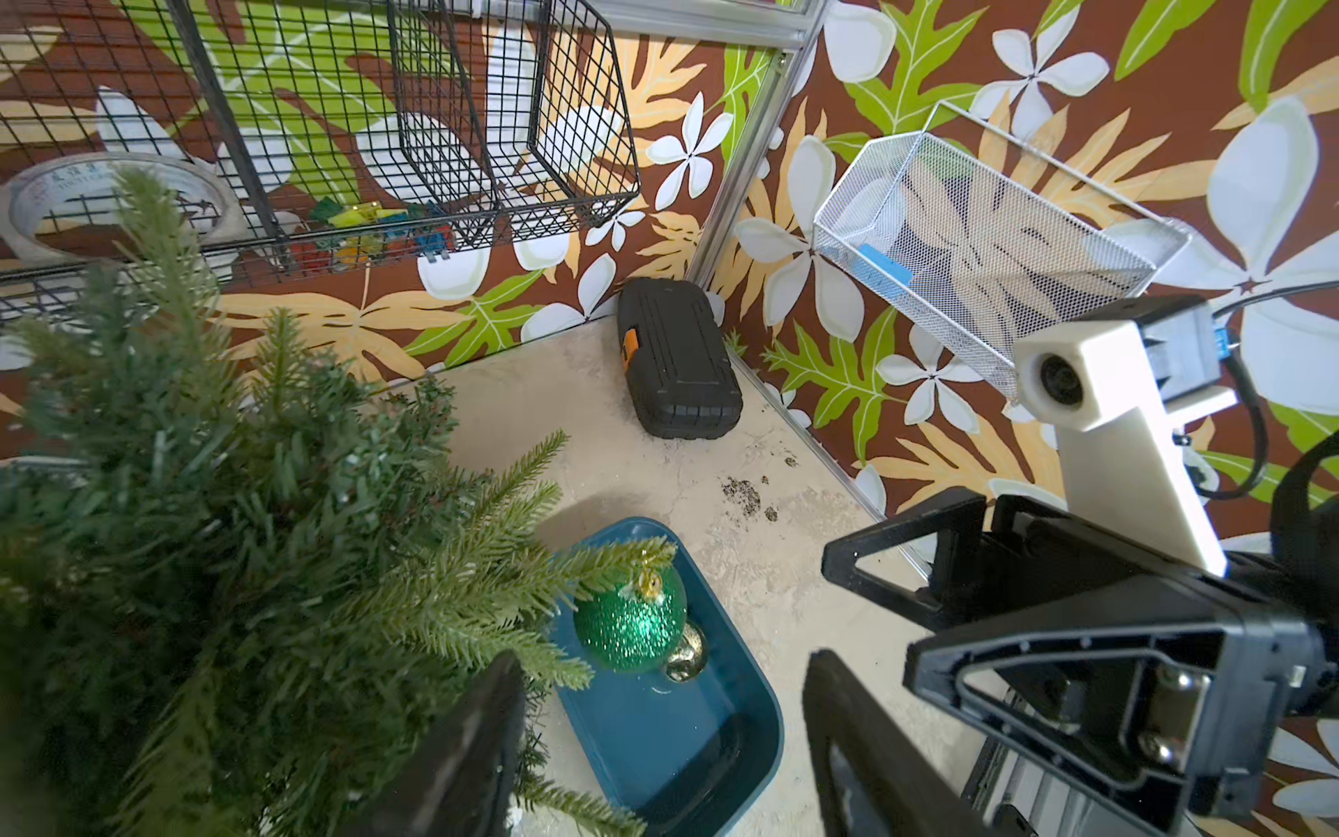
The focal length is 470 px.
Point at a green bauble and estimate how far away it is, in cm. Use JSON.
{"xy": [630, 623], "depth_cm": 21.3}
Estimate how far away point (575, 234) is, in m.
0.599
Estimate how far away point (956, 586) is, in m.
0.211
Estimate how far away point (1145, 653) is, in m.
0.132
